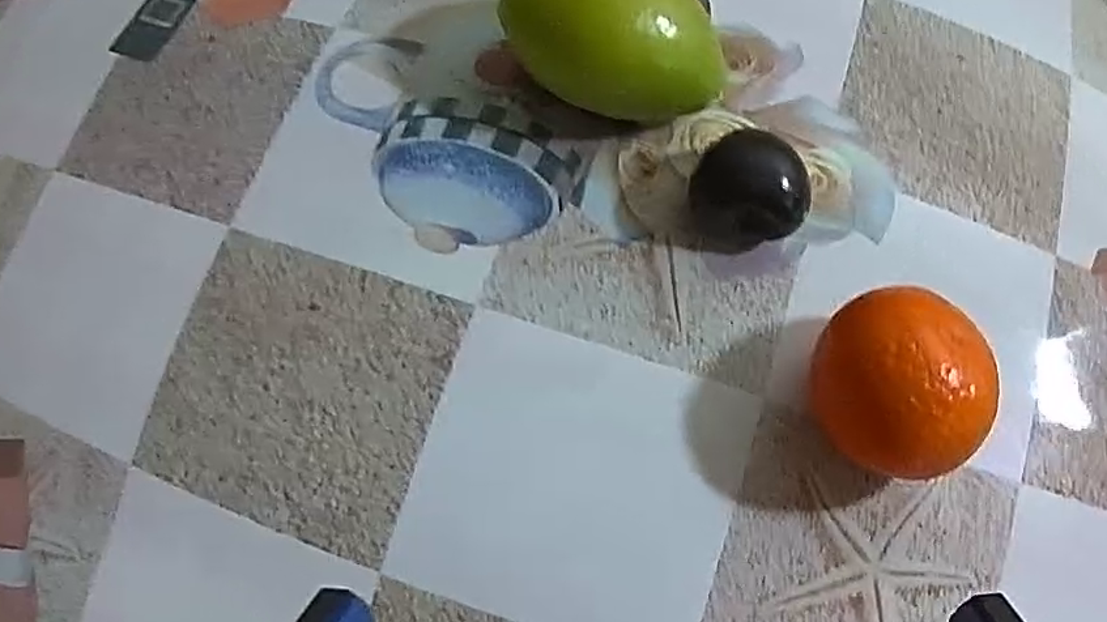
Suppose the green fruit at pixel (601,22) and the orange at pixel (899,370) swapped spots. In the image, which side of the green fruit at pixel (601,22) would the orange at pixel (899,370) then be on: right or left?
left

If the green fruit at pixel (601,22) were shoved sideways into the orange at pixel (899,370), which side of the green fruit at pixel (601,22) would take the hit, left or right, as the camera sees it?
right

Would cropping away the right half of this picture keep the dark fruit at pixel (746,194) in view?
no

